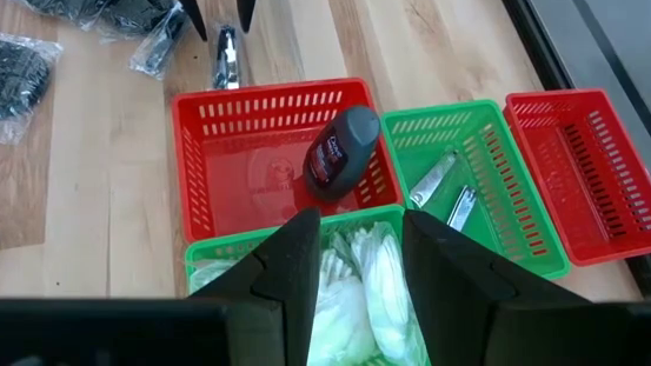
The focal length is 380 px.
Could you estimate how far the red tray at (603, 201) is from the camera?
36.5 cm
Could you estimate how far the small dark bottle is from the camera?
25.4 cm
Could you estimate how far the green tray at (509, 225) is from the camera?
33.0 cm
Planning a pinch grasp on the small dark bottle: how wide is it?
4.0 cm
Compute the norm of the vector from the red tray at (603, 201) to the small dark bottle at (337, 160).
28.7 cm
